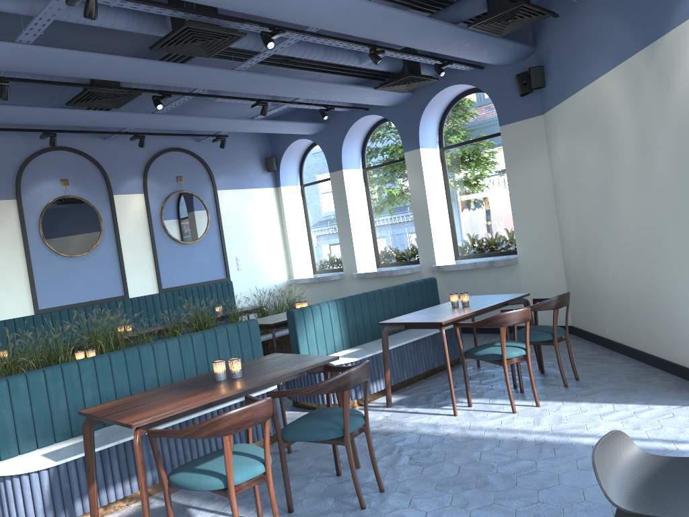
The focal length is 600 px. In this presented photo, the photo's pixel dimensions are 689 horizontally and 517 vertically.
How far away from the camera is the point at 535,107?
725 cm

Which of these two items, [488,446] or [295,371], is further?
[488,446]

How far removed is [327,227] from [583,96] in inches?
221

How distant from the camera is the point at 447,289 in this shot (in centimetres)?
850

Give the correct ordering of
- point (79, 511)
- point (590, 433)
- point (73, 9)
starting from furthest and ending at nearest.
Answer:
1. point (73, 9)
2. point (590, 433)
3. point (79, 511)

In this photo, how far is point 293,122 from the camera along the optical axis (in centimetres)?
925

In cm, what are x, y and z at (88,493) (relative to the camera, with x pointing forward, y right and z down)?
(342, -147, 134)

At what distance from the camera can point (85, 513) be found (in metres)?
3.68

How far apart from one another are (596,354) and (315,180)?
621 cm

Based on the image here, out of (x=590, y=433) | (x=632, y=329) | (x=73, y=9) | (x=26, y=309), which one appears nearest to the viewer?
(x=590, y=433)

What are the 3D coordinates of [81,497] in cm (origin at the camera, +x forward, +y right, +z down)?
(365, -161, 146)

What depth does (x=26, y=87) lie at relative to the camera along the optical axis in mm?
7179

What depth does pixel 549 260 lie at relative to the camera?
290 inches

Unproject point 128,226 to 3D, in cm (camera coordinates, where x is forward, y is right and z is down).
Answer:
(886, -320, -47)

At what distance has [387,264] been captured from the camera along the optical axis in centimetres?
988

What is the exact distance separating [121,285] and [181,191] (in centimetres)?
178

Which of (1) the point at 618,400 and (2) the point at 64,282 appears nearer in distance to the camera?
(1) the point at 618,400

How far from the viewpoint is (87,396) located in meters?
4.11

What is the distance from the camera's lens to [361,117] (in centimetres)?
925

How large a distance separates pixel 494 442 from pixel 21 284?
21.3 ft

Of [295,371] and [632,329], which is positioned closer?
[295,371]

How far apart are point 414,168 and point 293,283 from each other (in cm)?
313

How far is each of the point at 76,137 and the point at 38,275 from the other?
202 centimetres
